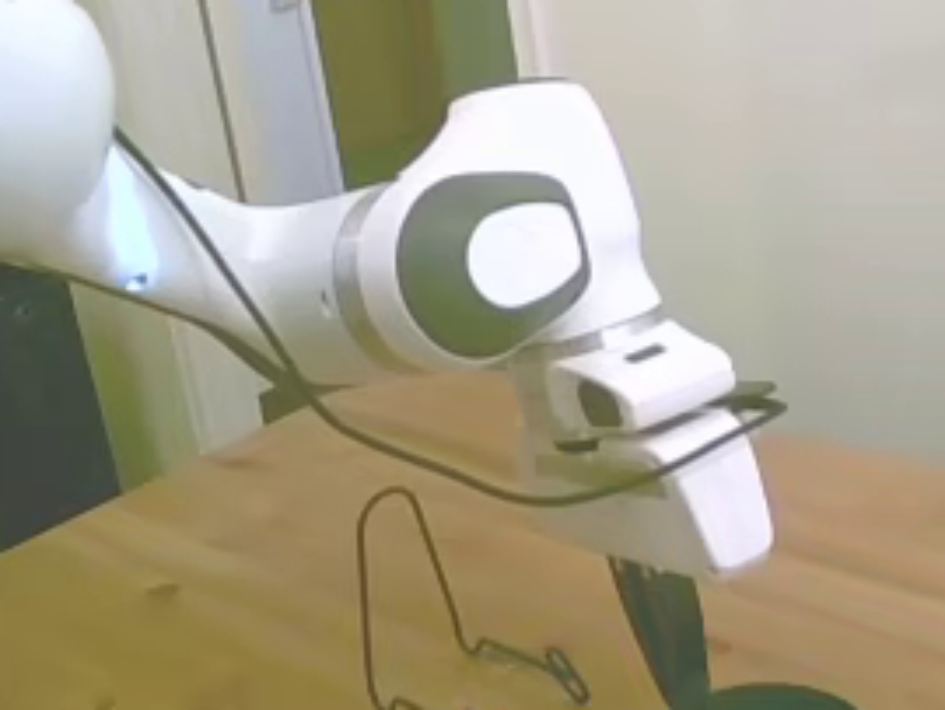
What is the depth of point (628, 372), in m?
0.667
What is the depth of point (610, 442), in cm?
67.8
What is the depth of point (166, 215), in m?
0.638
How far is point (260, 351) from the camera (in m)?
0.688
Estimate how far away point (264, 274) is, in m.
0.674
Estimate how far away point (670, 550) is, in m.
0.677
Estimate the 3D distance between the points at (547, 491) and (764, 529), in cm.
16.8
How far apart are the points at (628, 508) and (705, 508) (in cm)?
7.2
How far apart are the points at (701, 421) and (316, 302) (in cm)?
19.0
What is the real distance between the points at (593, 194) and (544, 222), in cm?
5.4
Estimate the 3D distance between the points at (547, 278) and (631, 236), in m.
0.080
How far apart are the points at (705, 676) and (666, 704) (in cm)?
3.0
